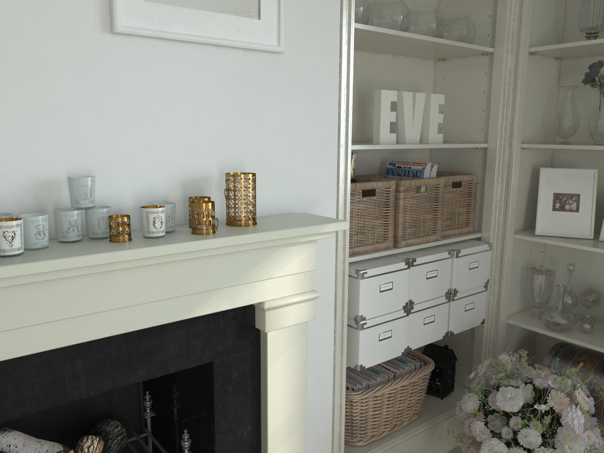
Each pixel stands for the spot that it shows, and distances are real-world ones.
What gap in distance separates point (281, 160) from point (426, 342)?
3.45ft

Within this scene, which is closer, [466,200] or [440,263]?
[440,263]

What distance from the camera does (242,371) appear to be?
4.87 ft

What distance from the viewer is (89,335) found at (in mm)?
1155

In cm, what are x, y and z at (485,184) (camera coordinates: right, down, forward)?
(83, -19, 237)

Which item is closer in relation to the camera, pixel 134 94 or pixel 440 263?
pixel 134 94

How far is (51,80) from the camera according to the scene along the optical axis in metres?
1.18

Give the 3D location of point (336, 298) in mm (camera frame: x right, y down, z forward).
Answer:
(121, 253, 1830)

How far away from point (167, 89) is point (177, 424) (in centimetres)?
103

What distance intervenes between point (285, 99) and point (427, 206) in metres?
0.90

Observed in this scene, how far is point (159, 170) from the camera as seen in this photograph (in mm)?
1369

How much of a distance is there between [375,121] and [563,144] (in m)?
0.91

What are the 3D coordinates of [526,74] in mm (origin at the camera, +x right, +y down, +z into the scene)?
(971, -660, 2263)

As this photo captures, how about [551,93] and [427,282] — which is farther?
[551,93]

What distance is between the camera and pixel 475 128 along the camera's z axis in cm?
240

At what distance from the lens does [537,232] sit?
2350 mm

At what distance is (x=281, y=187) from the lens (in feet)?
5.31

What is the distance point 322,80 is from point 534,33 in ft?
3.99

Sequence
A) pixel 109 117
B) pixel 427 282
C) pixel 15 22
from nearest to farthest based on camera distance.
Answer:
1. pixel 15 22
2. pixel 109 117
3. pixel 427 282

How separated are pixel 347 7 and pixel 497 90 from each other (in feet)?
3.04

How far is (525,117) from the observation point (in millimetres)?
2351

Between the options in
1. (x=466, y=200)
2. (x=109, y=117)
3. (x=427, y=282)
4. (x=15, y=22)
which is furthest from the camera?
(x=466, y=200)

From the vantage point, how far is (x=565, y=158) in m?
2.50
